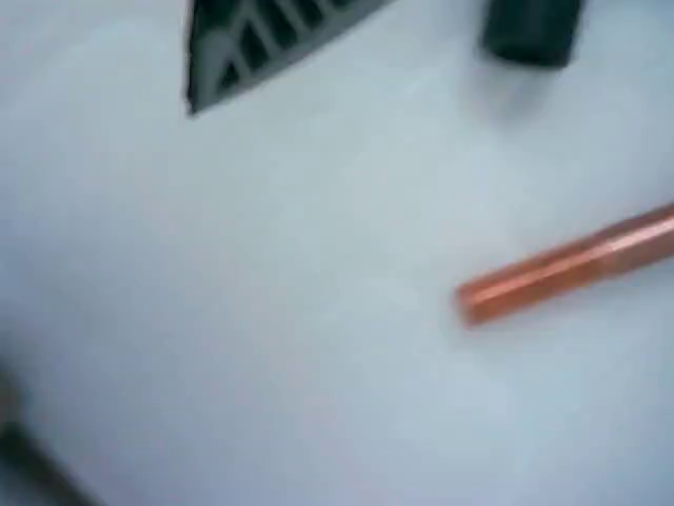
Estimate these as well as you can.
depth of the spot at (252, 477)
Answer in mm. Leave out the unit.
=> 210
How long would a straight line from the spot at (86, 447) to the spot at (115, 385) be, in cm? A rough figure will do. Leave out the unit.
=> 3
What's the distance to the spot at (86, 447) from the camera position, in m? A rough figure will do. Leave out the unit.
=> 0.21
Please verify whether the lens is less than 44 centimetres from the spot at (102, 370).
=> Yes
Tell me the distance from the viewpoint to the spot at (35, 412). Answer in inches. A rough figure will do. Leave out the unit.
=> 8
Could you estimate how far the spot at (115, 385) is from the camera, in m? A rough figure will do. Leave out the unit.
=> 0.21
